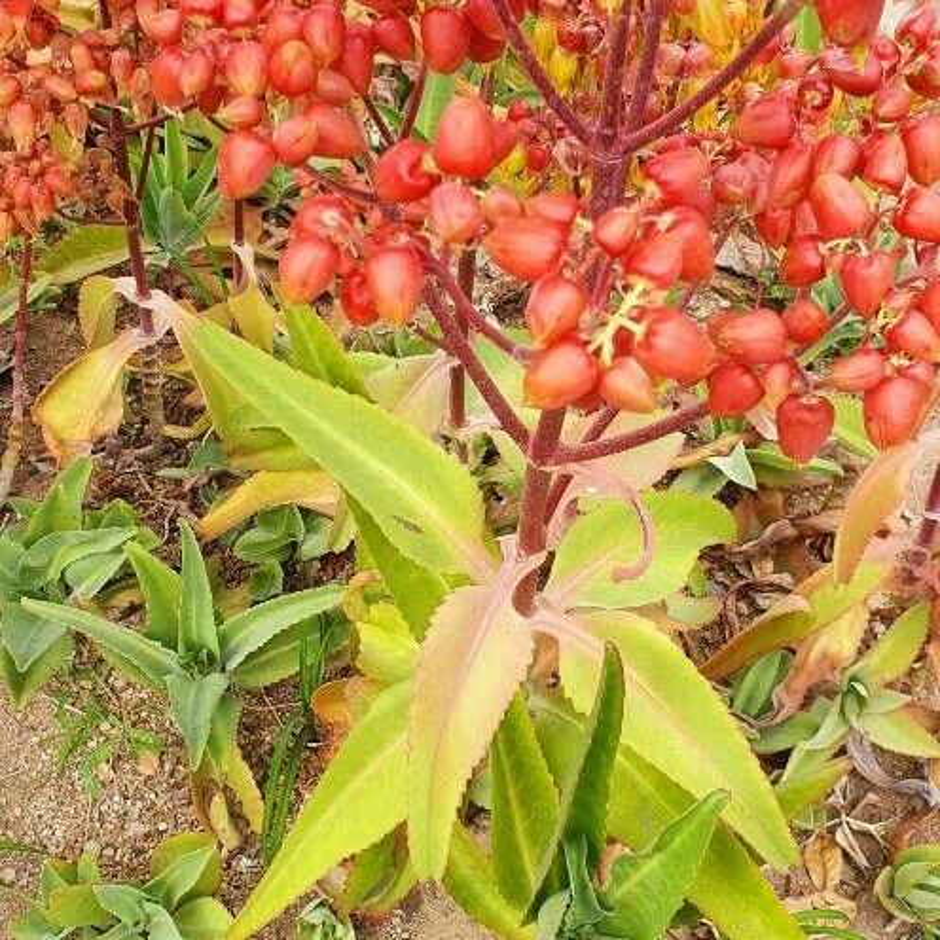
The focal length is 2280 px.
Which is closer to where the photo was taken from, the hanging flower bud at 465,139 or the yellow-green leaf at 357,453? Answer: the hanging flower bud
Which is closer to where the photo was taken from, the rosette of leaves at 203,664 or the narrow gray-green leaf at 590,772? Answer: the narrow gray-green leaf
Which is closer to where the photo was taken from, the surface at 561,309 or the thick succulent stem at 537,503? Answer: the surface at 561,309
